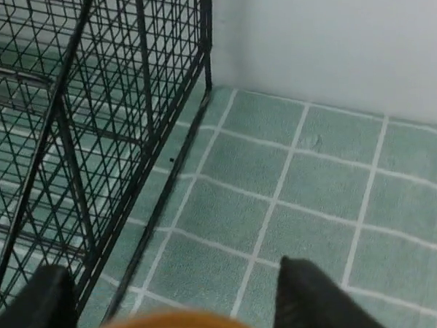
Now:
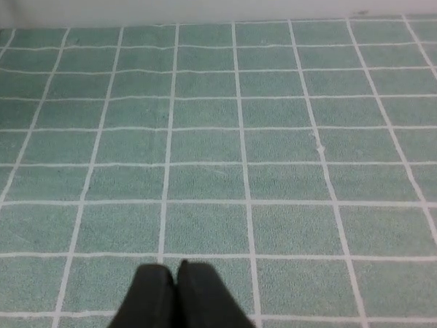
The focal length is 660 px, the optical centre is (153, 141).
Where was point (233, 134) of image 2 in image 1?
out of view
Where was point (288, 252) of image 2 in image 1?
out of view
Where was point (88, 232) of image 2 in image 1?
out of view
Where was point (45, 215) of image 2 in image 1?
out of view
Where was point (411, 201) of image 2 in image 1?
out of view
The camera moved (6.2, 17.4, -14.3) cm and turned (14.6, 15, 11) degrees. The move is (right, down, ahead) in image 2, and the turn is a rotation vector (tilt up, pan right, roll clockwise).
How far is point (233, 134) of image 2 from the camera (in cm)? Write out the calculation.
Match in image 1: out of view, so can't triangulate
Depth ~ 41.3 cm
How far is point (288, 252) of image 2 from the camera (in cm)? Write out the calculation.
Match in image 1: out of view, so can't triangulate
Depth ~ 32.7 cm
